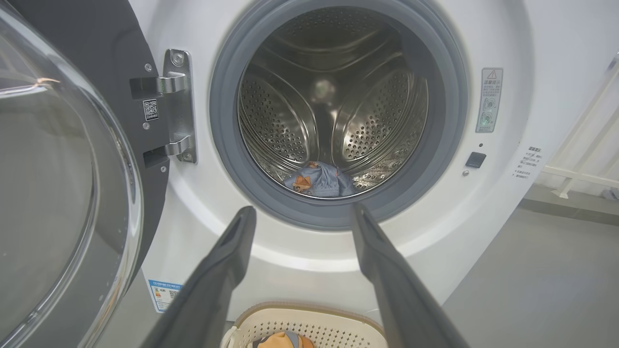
i need the depth for the spot at pixel column 513, row 158
(A) 435 mm
(B) 300 mm
-> B
Which lies at the greater depth: the spot at pixel column 482, row 153 or the spot at pixel column 337, row 316?
(A) the spot at pixel column 337, row 316
(B) the spot at pixel column 482, row 153
-> A
Give the depth of the spot at pixel column 218, row 132 relative to the camera.
(A) 296 mm
(B) 513 mm
-> A
Say whether the spot at pixel column 292, row 229 is located less than 600 mm from the camera that shot this.
(A) Yes
(B) No
-> A
is the spot at pixel column 438, row 135 closer than 100 mm to the camera
(A) No
(B) Yes
-> A
Length of the straight line joining the spot at pixel column 292, row 229 and the spot at pixel column 438, row 135?
(A) 252 mm
(B) 356 mm
-> A
